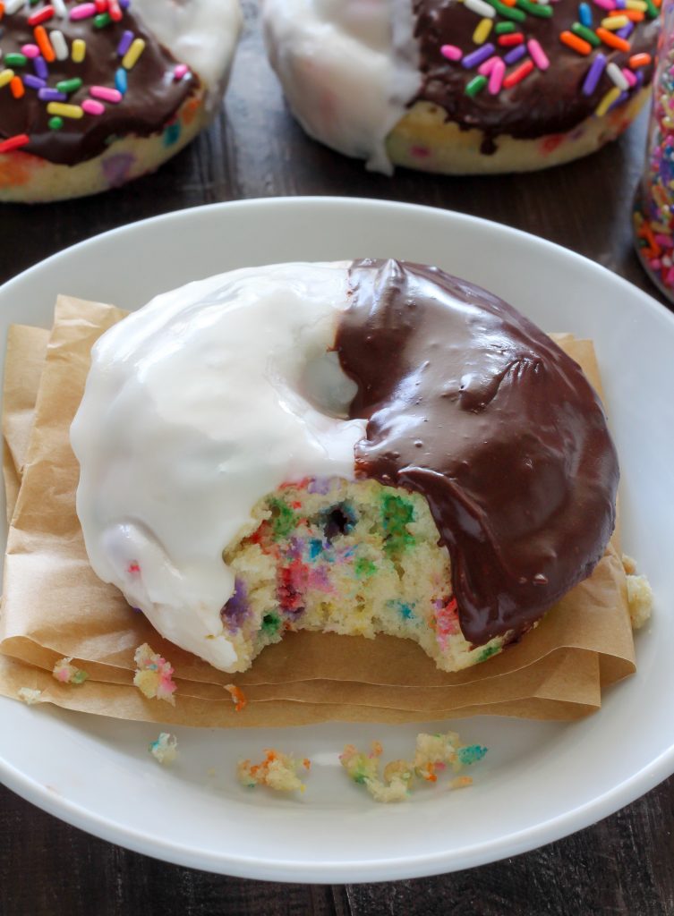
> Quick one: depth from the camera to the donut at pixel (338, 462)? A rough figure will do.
0.25 m.
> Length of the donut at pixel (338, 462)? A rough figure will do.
0.09 m.
